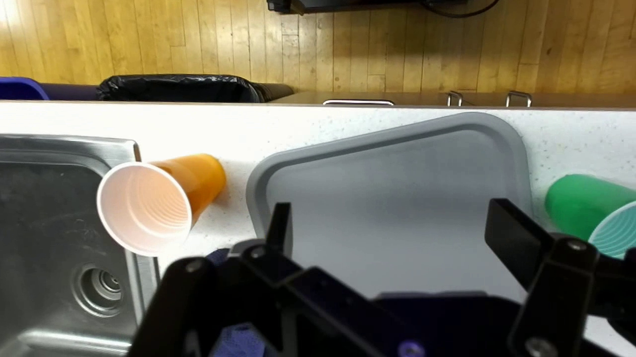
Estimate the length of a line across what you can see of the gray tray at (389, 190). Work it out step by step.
Actual span ≈ 30.8 cm
Edges: (247, 200), (530, 207)
Apparent span = √((530 − 247)² + (207 − 200)²) = 283 px
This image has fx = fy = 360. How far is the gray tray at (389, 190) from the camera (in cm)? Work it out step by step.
Distance from the camera = focal length × actual span ÷ apparent span = 360 × 30.8 ÷ 283 = 39.2 cm
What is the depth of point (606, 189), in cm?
31.5
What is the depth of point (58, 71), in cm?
138.0
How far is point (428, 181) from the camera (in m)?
0.399
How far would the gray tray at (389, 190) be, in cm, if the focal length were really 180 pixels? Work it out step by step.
Distance from the camera = focal length × actual span ÷ apparent span = 180 × 30.8 ÷ 283 = 19.6 cm
